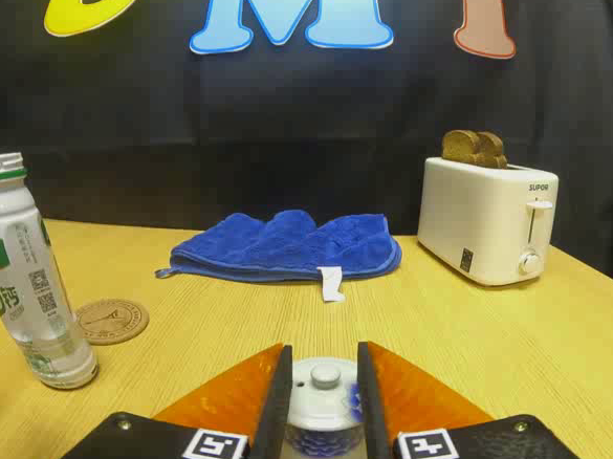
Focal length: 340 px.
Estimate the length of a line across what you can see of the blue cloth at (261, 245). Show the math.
Real span: about 30.7 cm
Edges: (172, 250), (394, 240)
Apparent span = sqrt((394 - 172)^2 + (250 - 240)^2) = 222 px
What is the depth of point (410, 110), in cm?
61.5
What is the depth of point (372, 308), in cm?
33.6
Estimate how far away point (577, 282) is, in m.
0.358
